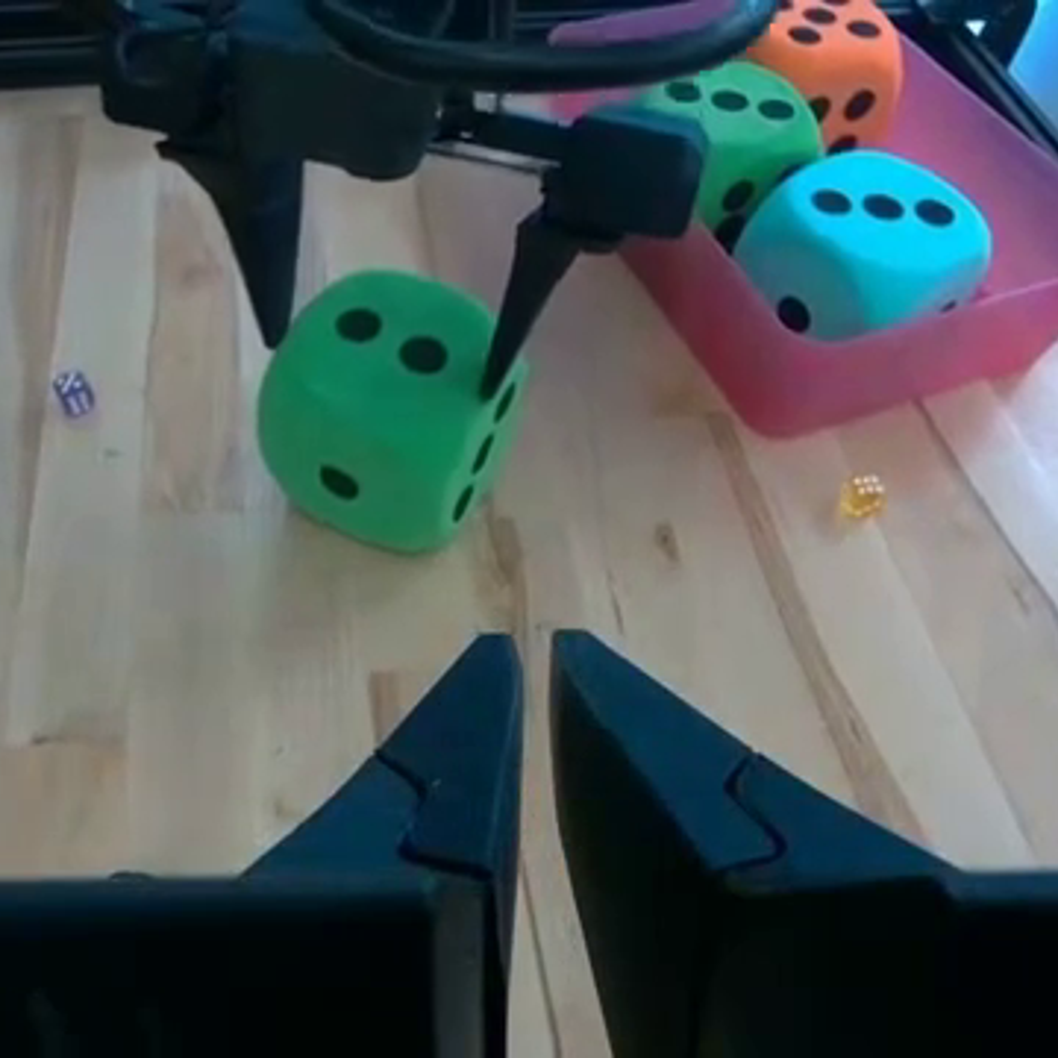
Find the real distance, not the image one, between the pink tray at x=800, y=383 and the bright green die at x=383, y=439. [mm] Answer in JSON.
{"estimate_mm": 183}
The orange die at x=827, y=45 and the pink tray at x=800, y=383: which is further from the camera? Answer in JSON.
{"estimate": "orange die"}
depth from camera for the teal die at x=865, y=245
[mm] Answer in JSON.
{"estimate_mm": 383}
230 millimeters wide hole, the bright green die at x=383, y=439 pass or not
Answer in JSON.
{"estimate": true}
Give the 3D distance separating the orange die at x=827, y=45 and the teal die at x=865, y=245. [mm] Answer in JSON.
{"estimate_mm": 145}
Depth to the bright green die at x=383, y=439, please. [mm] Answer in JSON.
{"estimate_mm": 333}
